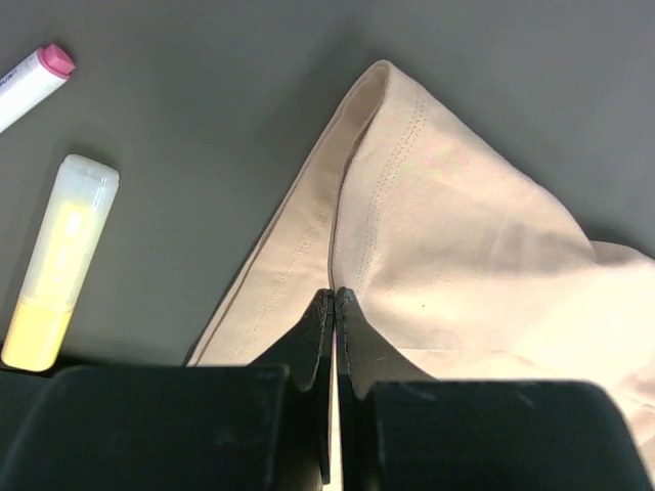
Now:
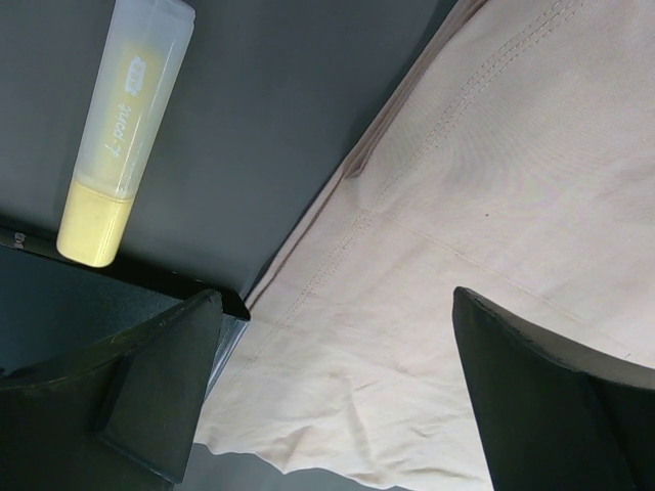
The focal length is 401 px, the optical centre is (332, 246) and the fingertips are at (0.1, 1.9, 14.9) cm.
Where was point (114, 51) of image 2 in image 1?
[55, 209]
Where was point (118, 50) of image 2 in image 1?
[58, 208]
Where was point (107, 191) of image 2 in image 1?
[49, 308]
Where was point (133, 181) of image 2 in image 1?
[72, 298]
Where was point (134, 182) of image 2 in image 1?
[72, 298]
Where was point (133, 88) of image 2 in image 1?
[71, 232]
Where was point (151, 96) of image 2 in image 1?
[86, 237]
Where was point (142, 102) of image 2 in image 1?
[78, 241]
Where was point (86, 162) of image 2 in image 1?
[30, 287]
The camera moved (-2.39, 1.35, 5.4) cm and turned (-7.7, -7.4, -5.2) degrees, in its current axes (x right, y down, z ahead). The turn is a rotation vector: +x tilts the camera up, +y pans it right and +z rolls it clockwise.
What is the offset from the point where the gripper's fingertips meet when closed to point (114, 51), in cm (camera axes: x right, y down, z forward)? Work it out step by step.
Same point in image 1: (55, 209)
Lens distortion: small
Without the rotation = (55, 209) rotated by (7.7, 7.4, 5.2) degrees = (126, 137)
Parallax in y = 137 - 51 = 86 px
Pixels from centre = 137 - 246 = -109 px
Depth = (focal length * move down - pixels from centre * move ahead) / parallax = (401 * 1.35 - (-109) * 5.4) / 86 = (541.35 - (-588.6)) / 86 = 1129.95 / 86 = 13.1 cm
Right of the camera ≈ -7.2 cm
Down from the camera ≈ -6.5 cm
From the fingertips = (right, down, depth) - fingertips = (-7.2, -6.5, 13.1) - (0.1, 1.9, 14.9) = (-7.3, -8.4, -1.8) cm
Between the fingers? no
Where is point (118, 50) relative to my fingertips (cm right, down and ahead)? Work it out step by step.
Same point in image 1: (58, 208)
Lens distortion: small
Without the rotation = (58, 208) rotated by (7.7, 7.4, 5.2) degrees = (129, 136)
Parallax in y = 136 - 50 = 86 px
Pixels from centre = 136 - 246 = -110 px
Depth = (focal length * move down - pixels from centre * move ahead) / parallax = (401 * 1.35 - (-110) * 5.4) / 86 = (541.35 - (-594)) / 86 = 1135.35 / 86 = 13.2 cm
Right of the camera = (x - centre x) * depth / focal length = (118 - 332) * 13.2 / 401 = -7.0 cm
Down from the camera = (y - centre y) * depth / focal length = (50 - 246) * 13.2 / 401 = -6.5 cm
From the fingertips = (right, down, depth) - fingertips = (-7.0, -6.5, 13.2) - (0.1, 1.9, 14.9) = (-7.1, -8.4, -1.7) cm
Between the fingers? no
